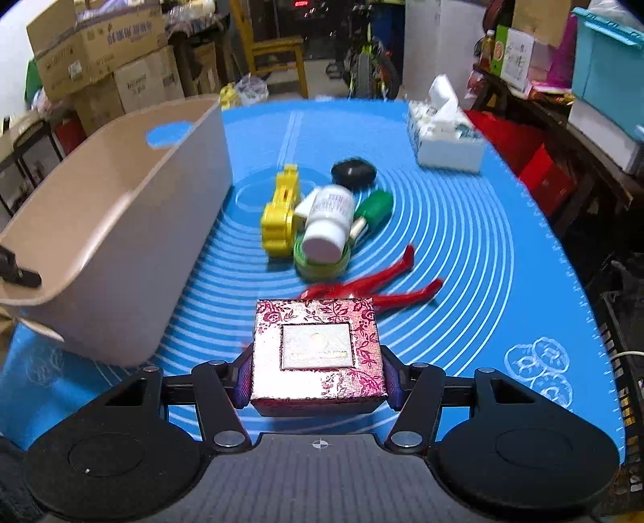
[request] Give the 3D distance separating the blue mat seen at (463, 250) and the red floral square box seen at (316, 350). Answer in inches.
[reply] 8.8
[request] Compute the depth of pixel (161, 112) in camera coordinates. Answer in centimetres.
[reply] 30.3
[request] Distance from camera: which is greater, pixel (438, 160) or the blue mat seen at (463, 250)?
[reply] pixel (438, 160)
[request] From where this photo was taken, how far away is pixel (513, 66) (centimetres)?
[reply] 66.0
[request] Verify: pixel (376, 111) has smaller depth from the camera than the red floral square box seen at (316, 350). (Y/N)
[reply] N.
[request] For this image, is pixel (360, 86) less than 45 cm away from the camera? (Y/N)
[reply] N.
